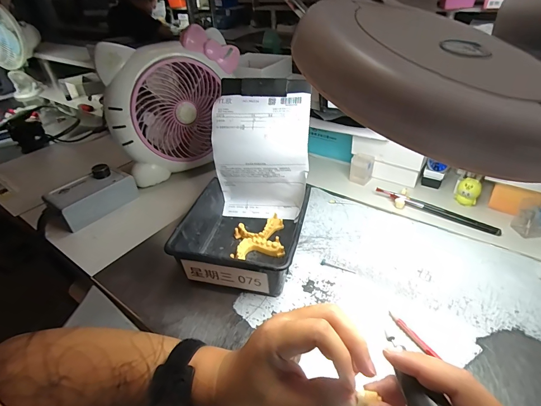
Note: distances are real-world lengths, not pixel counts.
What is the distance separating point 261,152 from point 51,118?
3.158 feet

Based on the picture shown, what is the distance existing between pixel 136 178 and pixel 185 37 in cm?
27.3

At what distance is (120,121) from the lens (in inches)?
21.58

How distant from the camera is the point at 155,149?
0.599 metres

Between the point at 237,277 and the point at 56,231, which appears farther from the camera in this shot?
the point at 56,231

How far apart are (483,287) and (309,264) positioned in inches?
8.68

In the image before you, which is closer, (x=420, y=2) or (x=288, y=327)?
(x=288, y=327)

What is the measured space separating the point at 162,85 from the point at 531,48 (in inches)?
23.79

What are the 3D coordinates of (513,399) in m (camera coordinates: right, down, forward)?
(0.227, 0.183, 0.291)

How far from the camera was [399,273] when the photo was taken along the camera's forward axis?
41.8cm

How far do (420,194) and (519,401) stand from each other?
354mm

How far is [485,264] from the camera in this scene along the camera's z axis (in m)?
0.424

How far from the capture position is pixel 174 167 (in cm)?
63.6

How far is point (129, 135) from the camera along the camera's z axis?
0.567 metres

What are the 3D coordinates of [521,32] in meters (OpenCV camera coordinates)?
(0.368, -0.250, 0.456)

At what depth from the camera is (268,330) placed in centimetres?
24.5

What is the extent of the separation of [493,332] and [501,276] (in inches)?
3.72

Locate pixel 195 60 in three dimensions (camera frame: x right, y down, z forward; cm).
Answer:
(-13.8, -26.2, 57.3)

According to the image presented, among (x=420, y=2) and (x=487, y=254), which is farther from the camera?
(x=420, y=2)

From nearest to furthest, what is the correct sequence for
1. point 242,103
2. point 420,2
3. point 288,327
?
point 288,327, point 242,103, point 420,2

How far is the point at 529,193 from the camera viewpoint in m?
0.487

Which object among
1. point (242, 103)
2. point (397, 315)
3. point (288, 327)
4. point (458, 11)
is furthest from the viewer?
point (458, 11)

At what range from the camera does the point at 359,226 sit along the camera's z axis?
1.646ft
